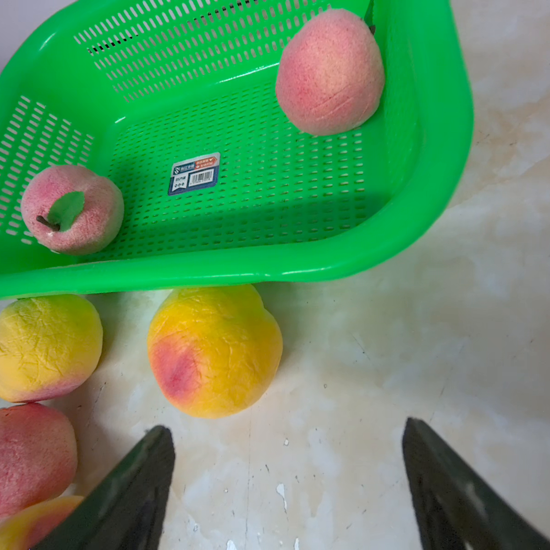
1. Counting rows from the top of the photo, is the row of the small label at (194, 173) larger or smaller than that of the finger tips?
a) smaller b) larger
a
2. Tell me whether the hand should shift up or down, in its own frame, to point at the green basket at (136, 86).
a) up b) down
a
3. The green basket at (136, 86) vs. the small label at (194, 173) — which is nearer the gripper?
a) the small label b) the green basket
a
